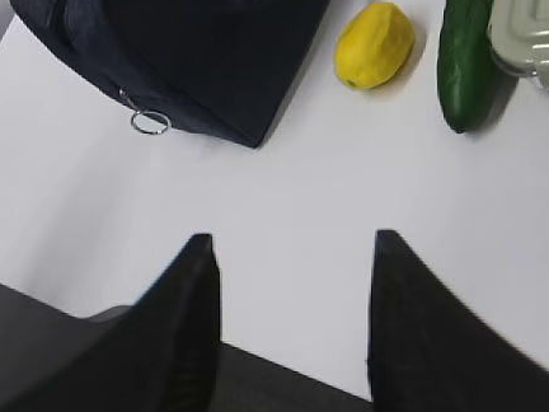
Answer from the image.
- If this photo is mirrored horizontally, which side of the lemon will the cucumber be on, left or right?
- Left
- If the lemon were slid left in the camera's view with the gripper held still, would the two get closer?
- Yes
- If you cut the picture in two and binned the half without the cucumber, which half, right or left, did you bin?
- Left
